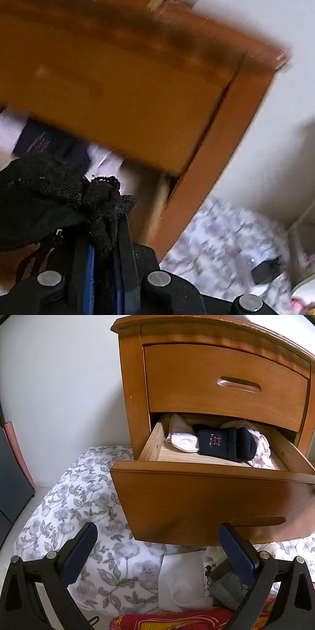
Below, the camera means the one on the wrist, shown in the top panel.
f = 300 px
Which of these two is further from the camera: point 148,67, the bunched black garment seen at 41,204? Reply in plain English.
Comparing the bunched black garment seen at 41,204 and point 148,67, the more distant object is point 148,67.
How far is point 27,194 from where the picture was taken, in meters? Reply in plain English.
The distance between the lens and point 27,194 is 0.101 m.
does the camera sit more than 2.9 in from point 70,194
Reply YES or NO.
YES.
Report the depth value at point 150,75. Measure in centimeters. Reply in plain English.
In camera coordinates, point 150,75 has a depth of 35.3 cm.
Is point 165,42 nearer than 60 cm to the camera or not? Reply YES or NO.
YES.
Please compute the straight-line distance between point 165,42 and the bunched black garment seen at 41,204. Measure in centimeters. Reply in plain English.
From point 165,42 to the bunched black garment seen at 41,204 it is 27.7 cm.
